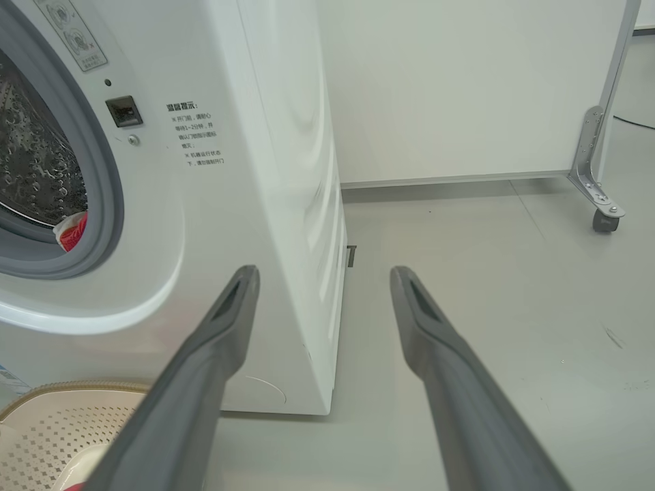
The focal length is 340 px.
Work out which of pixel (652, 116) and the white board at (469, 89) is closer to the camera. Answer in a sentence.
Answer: Depth-wise, of pixel (652, 116) and the white board at (469, 89), the nearer is the white board at (469, 89).
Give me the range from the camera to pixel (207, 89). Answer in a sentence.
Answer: The estimated depth of pixel (207, 89) from the camera is 226 millimeters.
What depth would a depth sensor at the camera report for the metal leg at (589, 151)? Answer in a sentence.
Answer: Relative to the camera, the metal leg at (589, 151) sits at a depth of 888 millimeters.
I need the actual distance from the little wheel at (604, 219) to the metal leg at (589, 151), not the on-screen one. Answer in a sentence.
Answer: The distance from the little wheel at (604, 219) to the metal leg at (589, 151) is 205 millimeters.
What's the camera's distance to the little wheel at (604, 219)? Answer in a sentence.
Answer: The distance between the camera and the little wheel at (604, 219) comes out to 792 millimeters.
